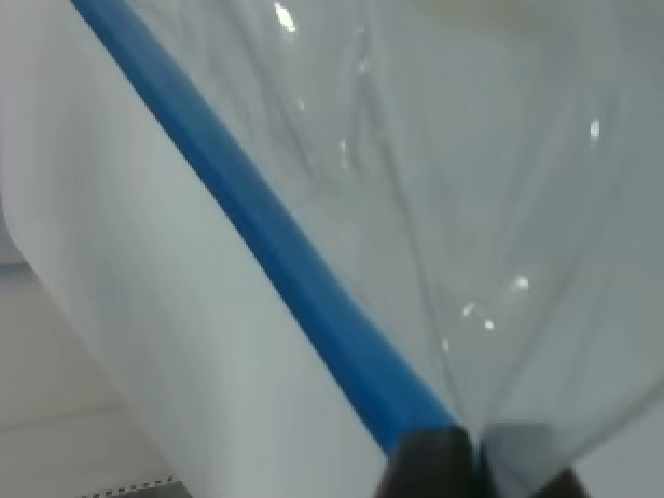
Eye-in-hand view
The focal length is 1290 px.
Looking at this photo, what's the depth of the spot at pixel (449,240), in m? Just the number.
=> 0.317
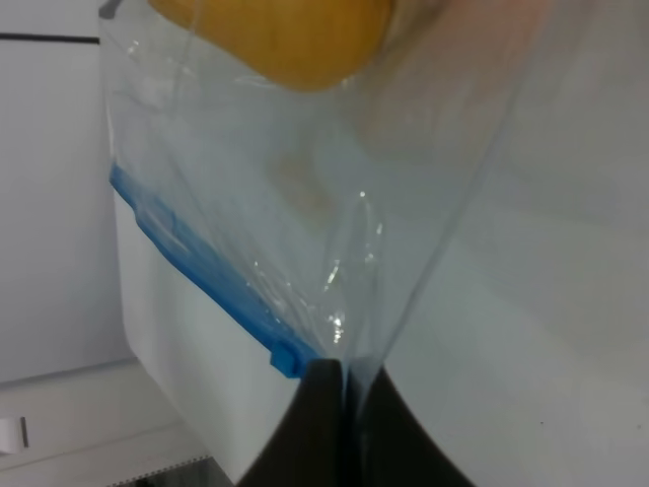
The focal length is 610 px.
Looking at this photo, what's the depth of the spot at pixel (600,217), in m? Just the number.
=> 0.183
